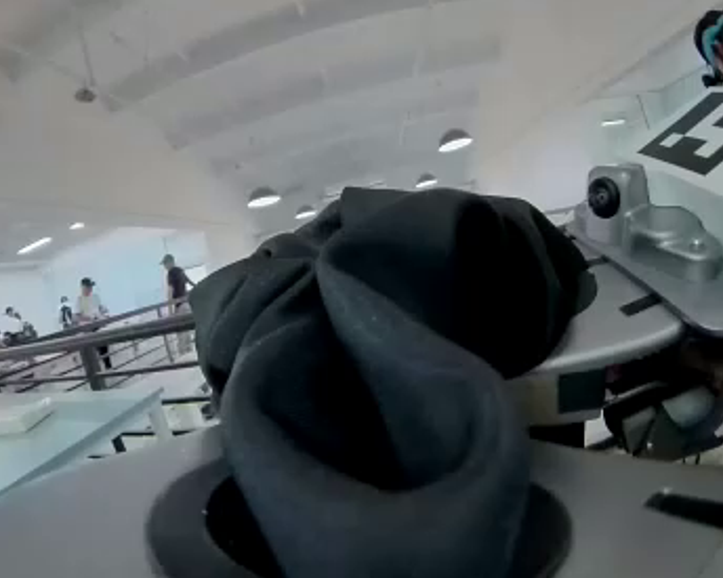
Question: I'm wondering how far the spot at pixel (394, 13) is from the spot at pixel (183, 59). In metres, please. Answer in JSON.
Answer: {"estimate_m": 2.52}

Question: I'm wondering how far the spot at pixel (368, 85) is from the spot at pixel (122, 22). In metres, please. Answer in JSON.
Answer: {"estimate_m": 3.25}

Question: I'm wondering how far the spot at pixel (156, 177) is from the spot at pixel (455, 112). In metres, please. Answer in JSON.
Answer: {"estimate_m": 5.08}

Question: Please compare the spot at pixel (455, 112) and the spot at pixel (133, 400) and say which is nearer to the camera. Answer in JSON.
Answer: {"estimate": "spot at pixel (133, 400)"}

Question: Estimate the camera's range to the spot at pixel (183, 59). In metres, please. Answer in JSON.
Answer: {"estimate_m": 2.76}

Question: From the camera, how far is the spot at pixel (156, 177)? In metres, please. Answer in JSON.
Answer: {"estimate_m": 4.16}

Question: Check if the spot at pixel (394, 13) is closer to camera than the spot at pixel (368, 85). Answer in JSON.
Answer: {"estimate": true}

